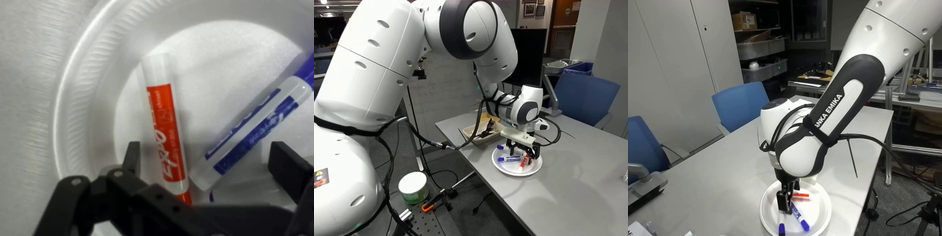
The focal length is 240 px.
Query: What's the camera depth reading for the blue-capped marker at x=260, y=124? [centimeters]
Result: 14.8 cm
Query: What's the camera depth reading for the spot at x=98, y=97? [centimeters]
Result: 16.2 cm
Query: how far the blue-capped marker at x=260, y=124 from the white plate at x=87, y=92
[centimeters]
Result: 11.1 cm
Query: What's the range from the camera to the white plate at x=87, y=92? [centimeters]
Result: 15.5 cm
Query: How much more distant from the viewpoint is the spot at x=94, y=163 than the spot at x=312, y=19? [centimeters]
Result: 3.4 cm
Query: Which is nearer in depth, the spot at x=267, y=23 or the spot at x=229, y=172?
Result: The spot at x=267, y=23
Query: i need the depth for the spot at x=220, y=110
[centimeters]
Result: 16.7 cm
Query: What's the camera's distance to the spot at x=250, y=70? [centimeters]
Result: 16.1 cm
